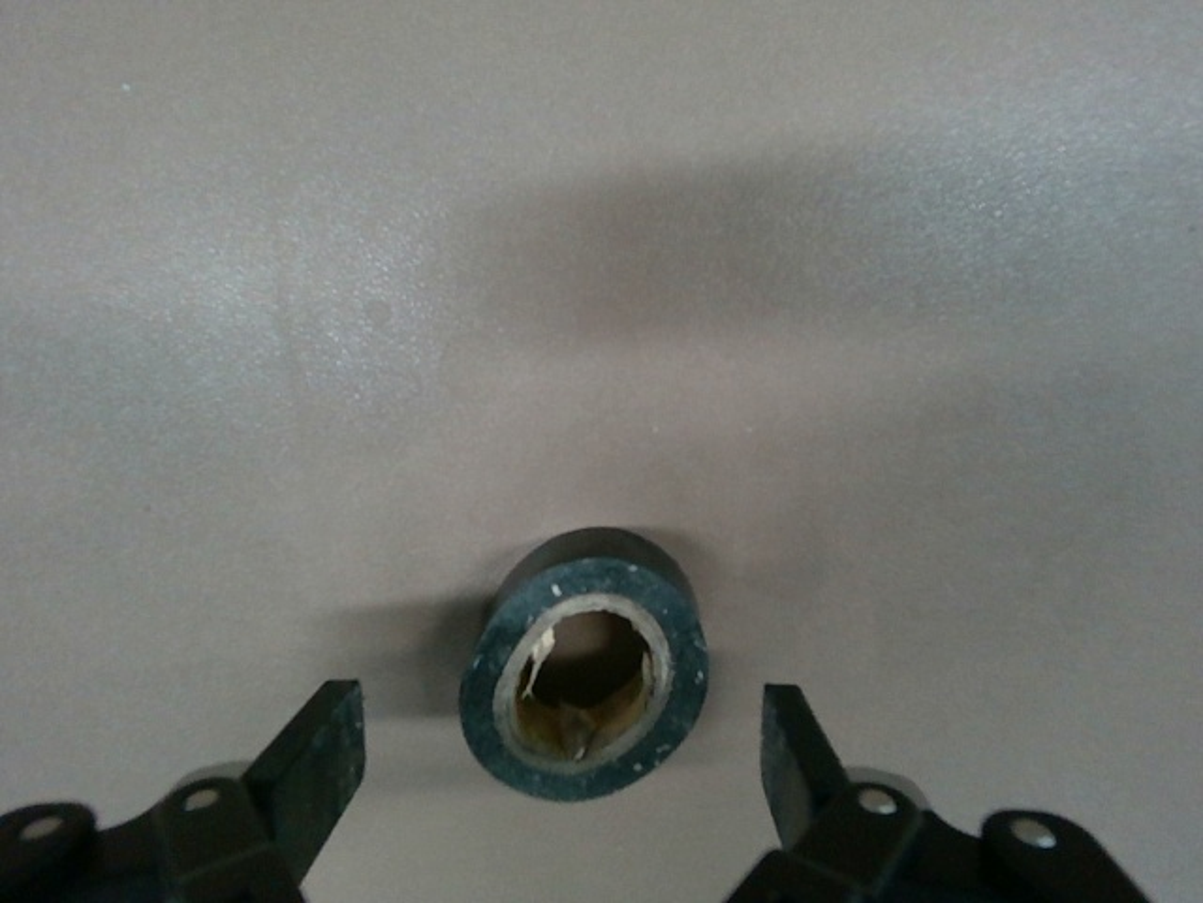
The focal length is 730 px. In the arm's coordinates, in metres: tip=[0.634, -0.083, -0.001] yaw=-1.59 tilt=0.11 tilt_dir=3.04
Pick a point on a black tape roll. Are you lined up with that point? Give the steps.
Black tape roll: pixel (583, 687)
Going straight down, the gripper lands at: (561, 735)
Error right in the picture ≈ 0.006 m
Error up in the picture ≈ 0.010 m
Picture right, in the arm's axes = (cos(yaw), sin(yaw)) = (cos(-1.59), sin(-1.59)) = (-0.019, -1.000)
Picture up, in the arm's axes = (-sin(yaw), cos(yaw)) = (1.000, -0.019)
Move = error right × picture right + error up × picture up = 0.006 × (-0.019, -1.000) + 0.010 × (1.000, -0.019) = (0.010, -0.006) m
New position = tip + move = (0.634, -0.083) + (0.010, -0.006) = (0.644, -0.089) m
Distance to move = √(0.010² + (-0.006)²) = 0.012 m
Lined up (within 0.02 m)? 0.012 < 0.02, so yes
